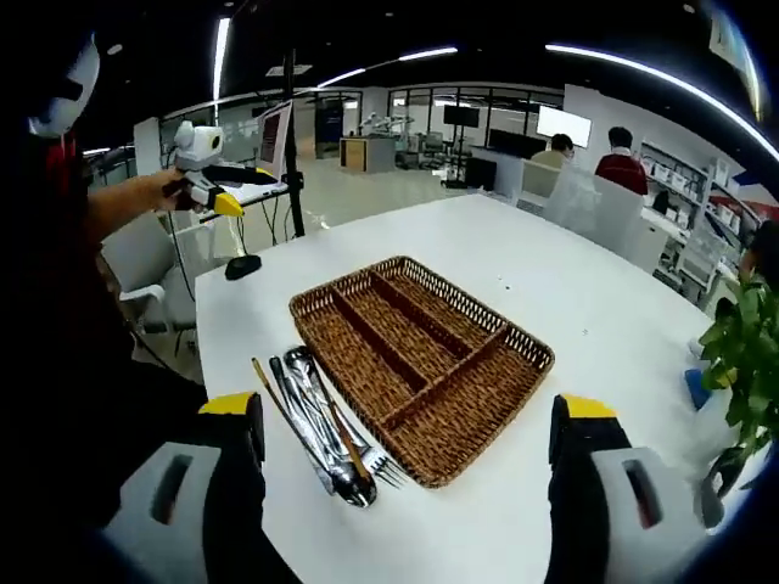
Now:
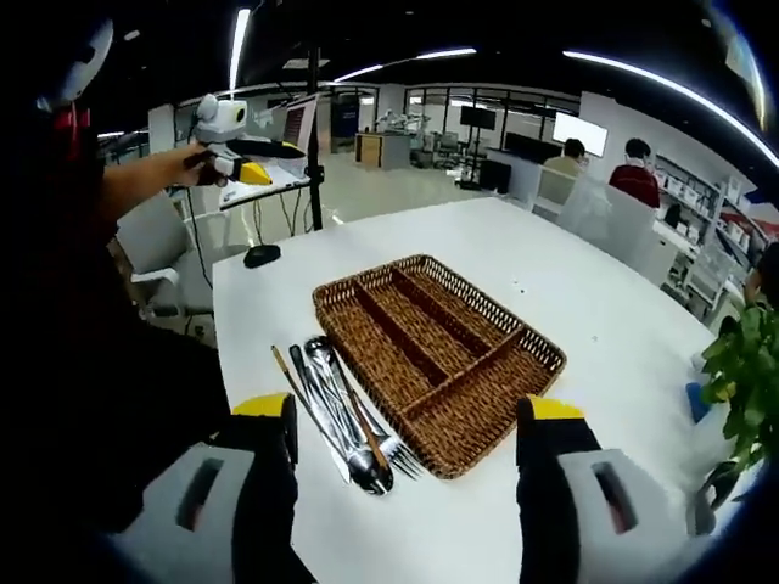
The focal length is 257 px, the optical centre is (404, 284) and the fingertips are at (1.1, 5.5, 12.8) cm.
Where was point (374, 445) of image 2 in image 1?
[356, 456]
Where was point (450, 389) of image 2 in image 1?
[432, 395]
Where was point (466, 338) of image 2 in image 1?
[448, 341]
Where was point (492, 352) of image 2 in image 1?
[474, 353]
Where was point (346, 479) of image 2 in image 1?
[329, 491]
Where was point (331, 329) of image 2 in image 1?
[308, 338]
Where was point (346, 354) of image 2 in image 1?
[324, 364]
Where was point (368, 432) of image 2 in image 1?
[348, 443]
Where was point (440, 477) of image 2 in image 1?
[425, 486]
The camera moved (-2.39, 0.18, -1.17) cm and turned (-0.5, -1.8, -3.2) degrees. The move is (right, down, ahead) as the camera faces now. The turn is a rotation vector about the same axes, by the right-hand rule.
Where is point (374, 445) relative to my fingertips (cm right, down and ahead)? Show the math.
Match in image 1: (356, 456)
Lens distortion: too large to triangulate
Depth by eye ≈ 25.0 cm
Right of the camera ≈ -3.4 cm
Down from the camera ≈ 18.5 cm
From the fingertips = (right, down, depth) - fingertips = (-3.4, 18.5, 25.0) - (1.1, 5.5, 12.8) = (-4.5, 13.0, 12.2) cm
Would the fingertips close on that exact spot? no
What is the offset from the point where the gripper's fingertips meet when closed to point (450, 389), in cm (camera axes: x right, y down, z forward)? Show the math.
Match in image 1: (432, 395)
Lens distortion: too large to triangulate
Depth by eye ≈ 31.0 cm
Right of the camera ≈ 6.0 cm
Down from the camera ≈ 13.8 cm
From the fingertips = (right, down, depth) - fingertips = (6.0, 13.8, 31.0) - (1.1, 5.5, 12.8) = (4.9, 8.3, 18.2) cm
Would the fingertips close on that exact spot? no
